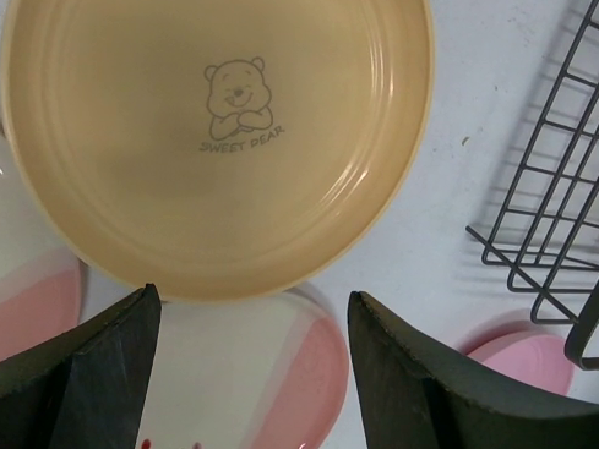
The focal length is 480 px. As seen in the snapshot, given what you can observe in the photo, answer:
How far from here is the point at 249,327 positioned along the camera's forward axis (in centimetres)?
29.8

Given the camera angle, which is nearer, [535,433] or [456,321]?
[535,433]

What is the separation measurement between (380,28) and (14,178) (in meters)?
0.189

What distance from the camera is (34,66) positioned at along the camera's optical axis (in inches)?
7.00

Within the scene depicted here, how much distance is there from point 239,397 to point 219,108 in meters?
0.195

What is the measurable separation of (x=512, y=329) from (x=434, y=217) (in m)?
0.179

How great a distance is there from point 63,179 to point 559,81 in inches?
11.98

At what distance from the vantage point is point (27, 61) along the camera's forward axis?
0.568 feet

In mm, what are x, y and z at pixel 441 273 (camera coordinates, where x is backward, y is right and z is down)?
(-364, 106, 37)

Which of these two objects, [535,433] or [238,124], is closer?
[535,433]

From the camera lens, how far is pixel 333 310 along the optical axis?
0.329 meters

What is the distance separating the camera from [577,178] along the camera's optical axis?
38.3 cm

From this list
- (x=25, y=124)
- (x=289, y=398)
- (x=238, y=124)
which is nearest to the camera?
(x=25, y=124)

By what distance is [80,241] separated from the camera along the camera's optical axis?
20.5 cm

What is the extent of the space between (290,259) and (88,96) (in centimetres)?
13.1

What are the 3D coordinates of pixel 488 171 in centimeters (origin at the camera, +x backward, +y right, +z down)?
(-34.2, 13.1, -3.6)

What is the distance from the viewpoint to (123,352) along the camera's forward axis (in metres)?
0.112

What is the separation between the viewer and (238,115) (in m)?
0.238

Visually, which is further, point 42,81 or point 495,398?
point 42,81

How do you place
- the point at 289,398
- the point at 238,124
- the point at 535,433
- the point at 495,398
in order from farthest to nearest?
the point at 289,398 → the point at 238,124 → the point at 495,398 → the point at 535,433

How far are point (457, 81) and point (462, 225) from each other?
0.348 feet

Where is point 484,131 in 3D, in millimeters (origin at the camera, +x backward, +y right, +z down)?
(-324, 121, -61)

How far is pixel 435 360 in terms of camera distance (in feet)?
0.298
